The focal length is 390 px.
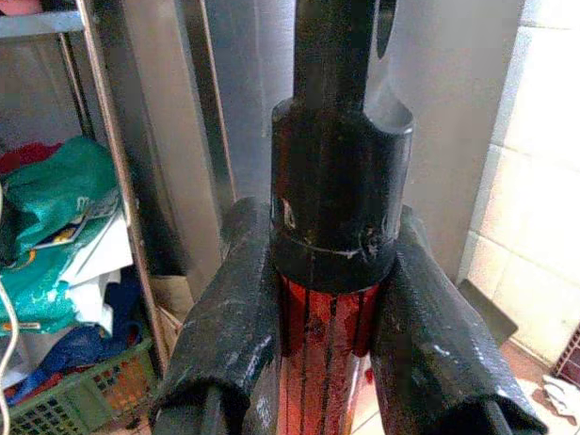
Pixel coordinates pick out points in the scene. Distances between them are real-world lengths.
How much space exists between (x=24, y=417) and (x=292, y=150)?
33.00 inches

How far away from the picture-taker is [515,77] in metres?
0.76

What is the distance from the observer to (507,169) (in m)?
0.84

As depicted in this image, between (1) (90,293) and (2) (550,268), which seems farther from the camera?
(2) (550,268)

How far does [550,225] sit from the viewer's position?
805 mm

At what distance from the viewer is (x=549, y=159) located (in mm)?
762

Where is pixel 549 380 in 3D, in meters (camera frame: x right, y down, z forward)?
(0.607, 0.383, 0.897)

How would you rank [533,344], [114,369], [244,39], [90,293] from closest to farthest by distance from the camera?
[244,39] → [90,293] → [114,369] → [533,344]

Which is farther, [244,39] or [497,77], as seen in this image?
[497,77]

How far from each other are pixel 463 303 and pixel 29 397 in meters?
0.82

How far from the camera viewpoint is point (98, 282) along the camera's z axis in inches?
23.06

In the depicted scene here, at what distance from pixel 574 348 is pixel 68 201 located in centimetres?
106.8

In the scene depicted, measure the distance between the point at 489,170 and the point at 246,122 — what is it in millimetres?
687

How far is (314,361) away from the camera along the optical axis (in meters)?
0.08

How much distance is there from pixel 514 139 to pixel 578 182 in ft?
0.48

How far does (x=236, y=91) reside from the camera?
384 mm

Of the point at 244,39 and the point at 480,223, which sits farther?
the point at 480,223

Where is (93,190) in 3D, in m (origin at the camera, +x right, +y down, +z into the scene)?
(-0.349, -0.047, 0.683)

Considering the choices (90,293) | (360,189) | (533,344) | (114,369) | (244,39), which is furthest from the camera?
(533,344)

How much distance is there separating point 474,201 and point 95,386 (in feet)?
2.76

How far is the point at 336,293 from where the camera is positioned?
2.61 inches

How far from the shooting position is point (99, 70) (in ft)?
1.68

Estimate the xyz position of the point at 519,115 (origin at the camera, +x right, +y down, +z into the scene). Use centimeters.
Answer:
(47.0, -21.0, 78.0)
